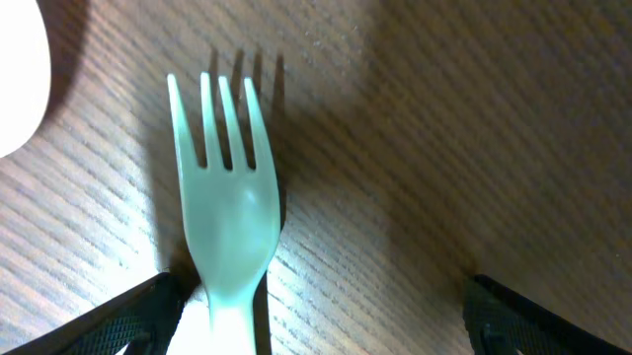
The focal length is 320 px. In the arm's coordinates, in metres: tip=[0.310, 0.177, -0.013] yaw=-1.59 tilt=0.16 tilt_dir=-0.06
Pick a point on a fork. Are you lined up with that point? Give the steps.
Fork: pixel (231, 210)
Going straight down, the gripper lands at: (314, 291)
Gap right in the picture ≈ -0.022 m
Gap up in the picture ≈ 0.028 m
Picture right, in the arm's axes = (cos(yaw), sin(yaw)) = (cos(-1.59), sin(-1.59)) = (-0.019, -1.000)
Picture up, in the arm's axes = (-sin(yaw), cos(yaw)) = (1.000, -0.019)
Move = gap right × picture right + gap up × picture up = -0.022 × (-0.019, -1.000) + 0.028 × (1.000, -0.019) = (0.028, 0.021) m
Goal = tip + move = (0.310, 0.177) + (0.028, 0.021) = (0.338, 0.198) m
Distance to move = √(0.028² + 0.021²) = 0.035 m
Lined up (within 0.02 m)? 0.035 ≥ 0.02, so no
